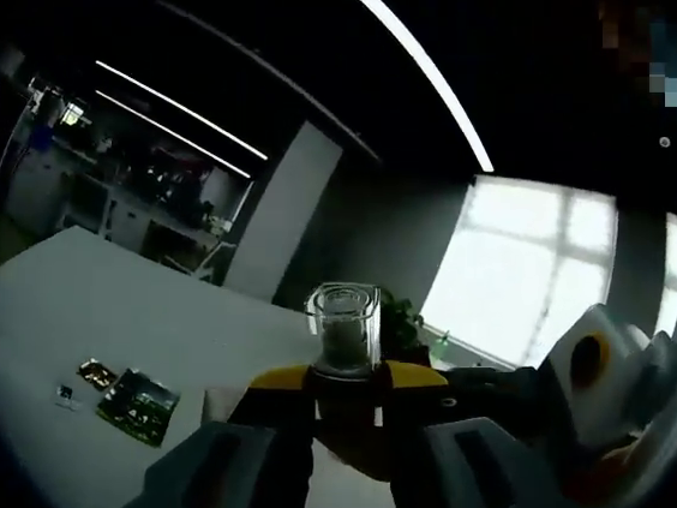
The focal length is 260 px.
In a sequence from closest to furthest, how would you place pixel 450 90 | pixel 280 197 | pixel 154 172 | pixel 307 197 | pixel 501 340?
1. pixel 450 90
2. pixel 501 340
3. pixel 280 197
4. pixel 307 197
5. pixel 154 172

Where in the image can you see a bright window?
[534,272]

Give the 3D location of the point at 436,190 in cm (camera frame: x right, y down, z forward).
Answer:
(118.7, -77.1, 286.5)

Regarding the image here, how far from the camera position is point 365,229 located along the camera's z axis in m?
3.379

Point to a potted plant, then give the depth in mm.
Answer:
(405, 320), 1035 mm

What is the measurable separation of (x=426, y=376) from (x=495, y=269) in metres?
2.526

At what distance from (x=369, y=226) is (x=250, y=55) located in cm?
262.4

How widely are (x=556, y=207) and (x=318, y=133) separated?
2.946m

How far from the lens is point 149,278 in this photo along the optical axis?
2.533 ft

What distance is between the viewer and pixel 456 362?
2.054 meters

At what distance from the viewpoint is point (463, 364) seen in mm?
1995

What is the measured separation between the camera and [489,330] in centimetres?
198.7

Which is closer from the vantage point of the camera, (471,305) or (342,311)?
(342,311)

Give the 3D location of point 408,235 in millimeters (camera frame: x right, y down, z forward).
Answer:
(826, -211, 2913)

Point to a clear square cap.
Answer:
[343, 329]

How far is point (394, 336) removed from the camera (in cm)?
94.5

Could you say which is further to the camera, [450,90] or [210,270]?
[210,270]

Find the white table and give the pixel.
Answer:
(102, 306)

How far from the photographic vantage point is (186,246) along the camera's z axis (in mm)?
3234

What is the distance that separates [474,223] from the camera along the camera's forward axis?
2.429m

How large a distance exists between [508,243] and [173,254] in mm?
4166
